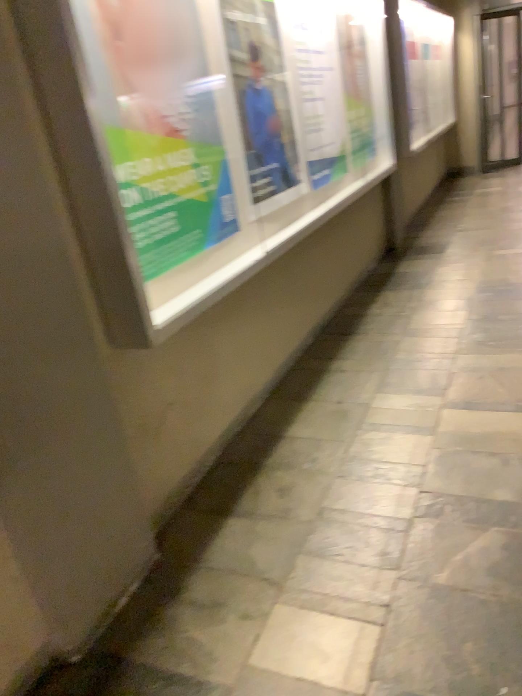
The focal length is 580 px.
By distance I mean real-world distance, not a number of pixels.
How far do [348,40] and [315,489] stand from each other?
332cm

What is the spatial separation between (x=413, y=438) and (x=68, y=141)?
1759mm

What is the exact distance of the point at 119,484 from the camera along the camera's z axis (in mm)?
1838

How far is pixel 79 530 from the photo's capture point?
1667mm

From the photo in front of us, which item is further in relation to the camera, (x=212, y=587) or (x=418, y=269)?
(x=418, y=269)

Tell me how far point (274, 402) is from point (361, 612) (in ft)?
4.54

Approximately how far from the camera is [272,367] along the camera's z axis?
122 inches

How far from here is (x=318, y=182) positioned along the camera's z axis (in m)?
3.63

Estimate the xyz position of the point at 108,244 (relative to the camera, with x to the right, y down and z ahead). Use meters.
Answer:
(-0.47, -0.30, 1.79)

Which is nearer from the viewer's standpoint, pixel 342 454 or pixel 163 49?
pixel 163 49

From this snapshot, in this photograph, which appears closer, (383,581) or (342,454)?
(383,581)

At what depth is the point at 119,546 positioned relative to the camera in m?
1.83

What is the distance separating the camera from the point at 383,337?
3531 mm

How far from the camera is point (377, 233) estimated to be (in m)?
4.98

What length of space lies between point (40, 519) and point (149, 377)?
2.19ft

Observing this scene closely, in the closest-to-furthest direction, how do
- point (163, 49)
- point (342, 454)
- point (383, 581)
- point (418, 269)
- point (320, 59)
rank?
point (383, 581) → point (163, 49) → point (342, 454) → point (320, 59) → point (418, 269)

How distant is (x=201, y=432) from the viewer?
8.00 ft

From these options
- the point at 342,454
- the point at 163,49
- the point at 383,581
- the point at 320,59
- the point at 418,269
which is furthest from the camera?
the point at 418,269

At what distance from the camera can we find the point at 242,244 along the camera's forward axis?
2.67 metres

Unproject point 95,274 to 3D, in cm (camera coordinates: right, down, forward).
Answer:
(-53, -21, 184)

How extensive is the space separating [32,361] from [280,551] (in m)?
1.04

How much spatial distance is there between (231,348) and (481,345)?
1446mm

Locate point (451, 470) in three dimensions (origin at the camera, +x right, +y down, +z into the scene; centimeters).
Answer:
(74, 50, 221)
